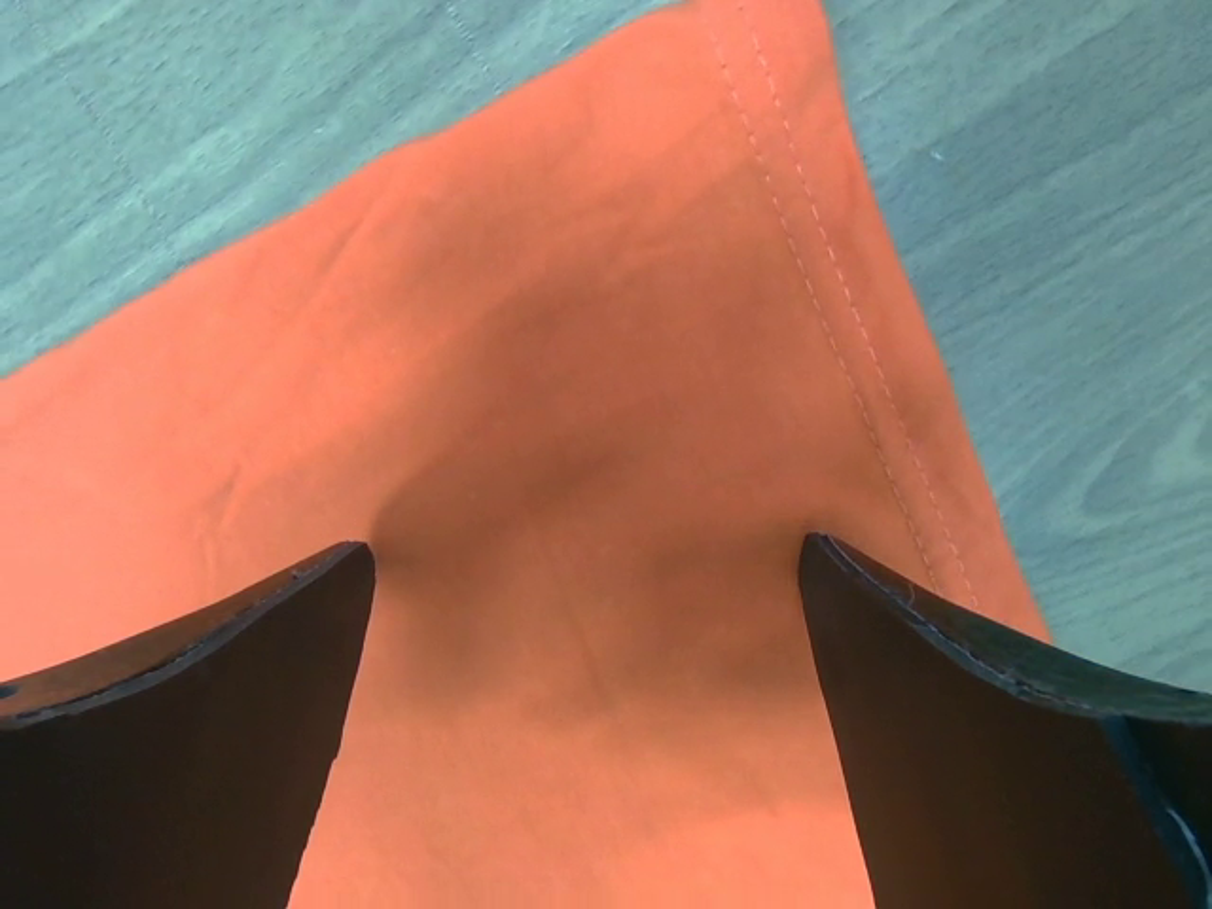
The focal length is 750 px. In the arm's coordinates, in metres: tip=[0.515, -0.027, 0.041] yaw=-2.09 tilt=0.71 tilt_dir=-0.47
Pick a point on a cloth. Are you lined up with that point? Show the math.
Cloth: pixel (591, 349)
Spot straight below the gripper: (586, 545)
Gap right in the picture: about 0.002 m
Gap up in the picture: about 0.040 m
Picture right, in the arm's axes = (cos(yaw), sin(yaw)) = (cos(-2.09), sin(-2.09)) = (-0.496, -0.868)
Picture up, in the arm's axes = (-sin(yaw), cos(yaw)) = (0.868, -0.496)
Move = gap right * picture right + gap up * picture up = 0.002 * (-0.496, -0.868) + 0.040 * (0.868, -0.496) = (0.034, -0.022) m
New position = tip + move = (0.515, -0.027) + (0.034, -0.022) = (0.549, -0.049) m
Distance to move = sqrt(0.034^2 + (-0.022)^2) = 0.040 m
Lined up (within 0.02 m)? 0.040 >= 0.02, so no
